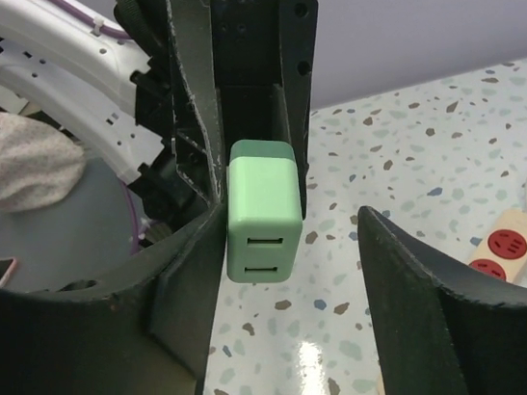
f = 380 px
Question: find the forward offset of the beige power strip at (514, 238) from the fingertips along the tool axis
(in m)
Answer: 0.115m.

Question: Looking at this frame, should the TCP go left to align with the beige power strip at (514, 238)? True or false?
Answer: False.

